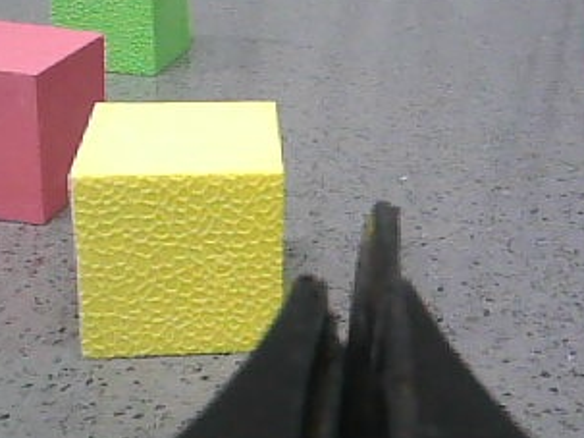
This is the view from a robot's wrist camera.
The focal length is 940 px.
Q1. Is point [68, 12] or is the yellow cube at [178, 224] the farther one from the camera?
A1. Point [68, 12].

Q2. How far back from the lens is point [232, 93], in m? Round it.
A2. ~0.52 m.

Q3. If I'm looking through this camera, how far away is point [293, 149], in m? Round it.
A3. ~0.45 m.

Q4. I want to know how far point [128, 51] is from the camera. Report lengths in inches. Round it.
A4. ~21 in.

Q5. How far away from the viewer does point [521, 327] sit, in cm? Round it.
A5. ~31 cm.

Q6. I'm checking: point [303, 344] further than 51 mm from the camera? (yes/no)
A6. Yes.

